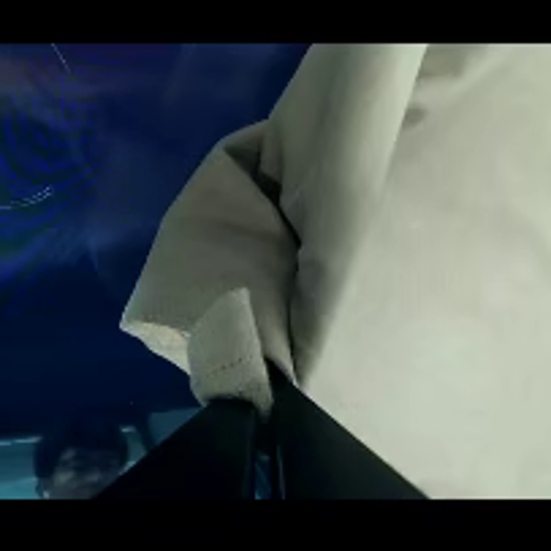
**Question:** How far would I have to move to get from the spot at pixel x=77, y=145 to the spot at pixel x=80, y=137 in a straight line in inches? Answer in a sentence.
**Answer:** Measured point to point, the spot at pixel x=77, y=145 and the spot at pixel x=80, y=137 are 0.1in apart.

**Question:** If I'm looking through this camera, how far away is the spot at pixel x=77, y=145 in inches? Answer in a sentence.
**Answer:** The spot at pixel x=77, y=145 appears at a camera distance of 8.7in.

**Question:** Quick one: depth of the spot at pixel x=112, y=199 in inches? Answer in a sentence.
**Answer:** From the lens, the spot at pixel x=112, y=199 is about 9.2in away.

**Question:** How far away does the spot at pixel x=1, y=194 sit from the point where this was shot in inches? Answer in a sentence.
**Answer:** The spot at pixel x=1, y=194 lies at roughly 8.5in from the camera.

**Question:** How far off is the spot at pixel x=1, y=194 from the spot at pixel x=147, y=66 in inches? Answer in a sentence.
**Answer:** Measured in 3D, the distance from the spot at pixel x=147, y=66 to the spot at pixel x=1, y=194 is 2.6in.

